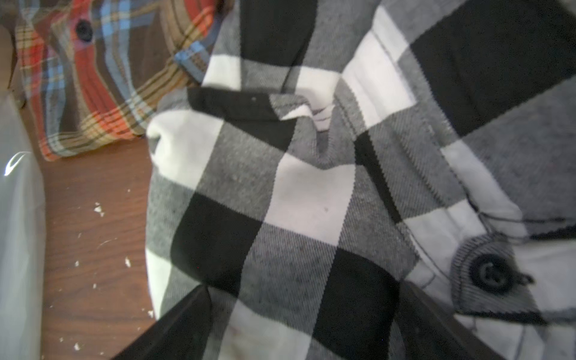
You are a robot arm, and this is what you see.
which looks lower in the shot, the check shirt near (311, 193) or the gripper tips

In the shot, the gripper tips appear lower than the check shirt near (311, 193).

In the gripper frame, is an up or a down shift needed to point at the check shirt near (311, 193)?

It's up.

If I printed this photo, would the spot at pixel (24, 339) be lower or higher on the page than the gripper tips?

The spot at pixel (24, 339) is lower in the photo.

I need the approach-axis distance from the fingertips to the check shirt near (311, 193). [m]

Roughly 0.025 m ahead of the tips.

